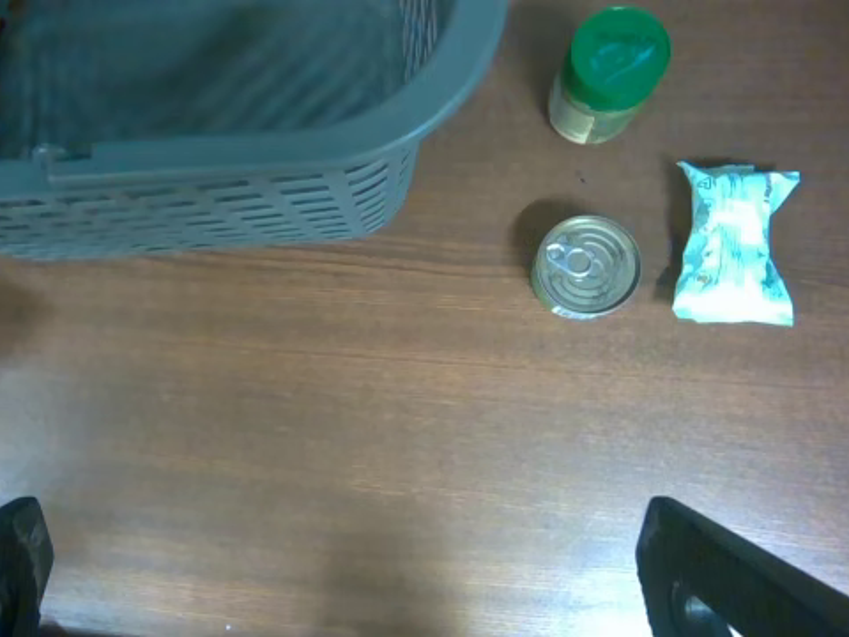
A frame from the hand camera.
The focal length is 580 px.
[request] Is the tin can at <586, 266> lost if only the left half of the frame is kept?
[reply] yes
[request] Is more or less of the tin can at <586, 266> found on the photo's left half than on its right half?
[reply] less
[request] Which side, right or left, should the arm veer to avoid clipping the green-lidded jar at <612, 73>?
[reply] left
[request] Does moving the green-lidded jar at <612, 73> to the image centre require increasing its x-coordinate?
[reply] no
